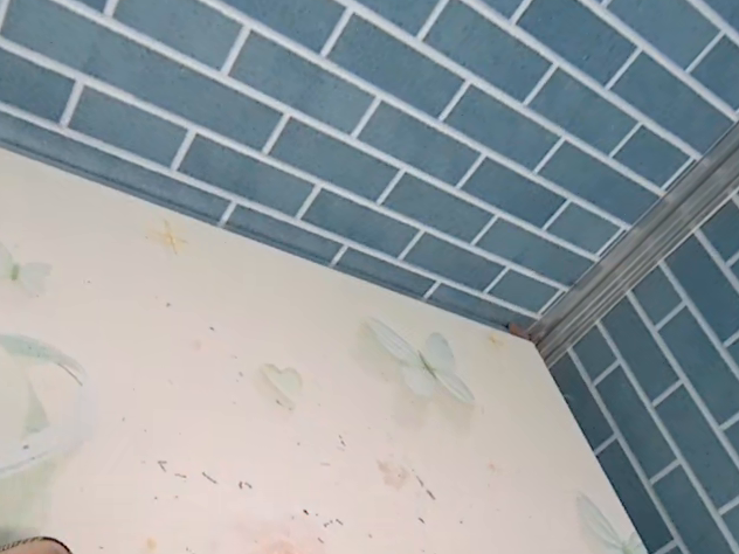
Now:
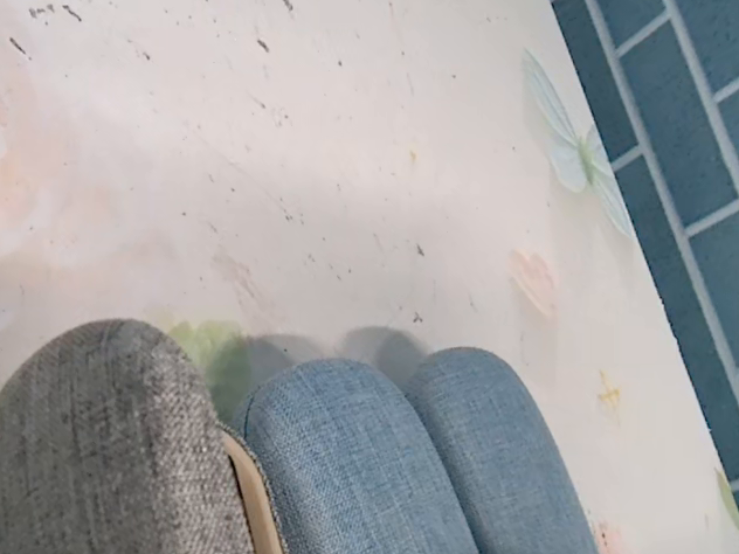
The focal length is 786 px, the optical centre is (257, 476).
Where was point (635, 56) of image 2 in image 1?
[662, 484]
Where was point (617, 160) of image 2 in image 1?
[656, 552]
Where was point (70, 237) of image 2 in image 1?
out of view
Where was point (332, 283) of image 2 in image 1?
out of view
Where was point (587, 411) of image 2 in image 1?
out of view
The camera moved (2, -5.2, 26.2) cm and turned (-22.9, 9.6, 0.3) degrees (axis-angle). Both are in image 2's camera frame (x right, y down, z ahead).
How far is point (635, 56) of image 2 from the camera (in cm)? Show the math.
Same point in image 1: (662, 484)
Lens distortion: small, but non-square pixels can throw off triangulation
Estimated depth ≈ 52.1 cm
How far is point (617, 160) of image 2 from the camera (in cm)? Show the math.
Same point in image 1: (656, 552)
Lens distortion: small, but non-square pixels can throw off triangulation
Estimated depth ≈ 53.6 cm
